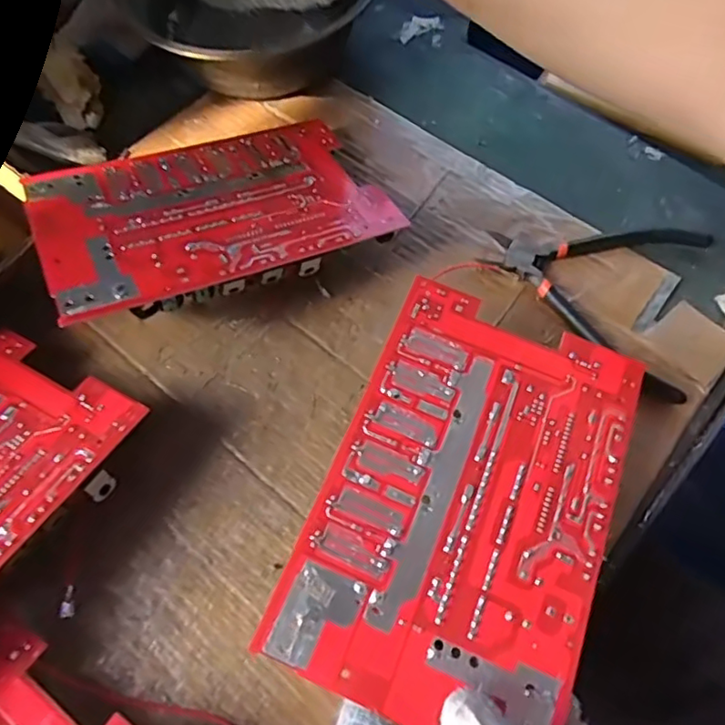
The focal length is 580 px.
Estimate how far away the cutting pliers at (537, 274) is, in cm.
37.0
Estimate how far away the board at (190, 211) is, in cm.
35.6
